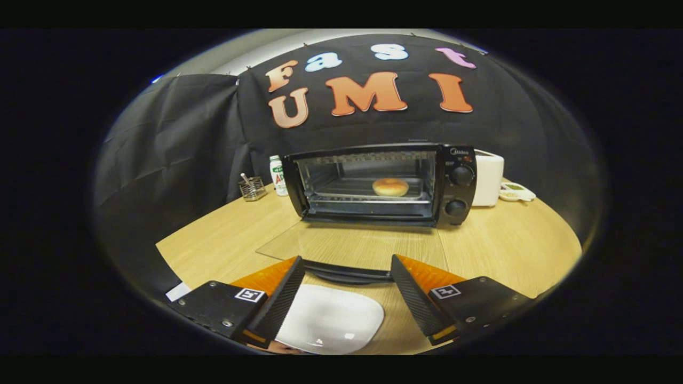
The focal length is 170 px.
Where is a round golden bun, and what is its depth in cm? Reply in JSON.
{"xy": [390, 186], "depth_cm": 33.1}
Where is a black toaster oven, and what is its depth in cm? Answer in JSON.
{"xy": [450, 184], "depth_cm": 24.0}
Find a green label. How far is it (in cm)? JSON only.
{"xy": [277, 175], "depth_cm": 64.9}
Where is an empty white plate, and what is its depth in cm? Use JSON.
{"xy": [331, 320], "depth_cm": 15.0}
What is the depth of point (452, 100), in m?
0.548
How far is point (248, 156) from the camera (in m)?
1.070
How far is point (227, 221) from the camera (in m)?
0.468
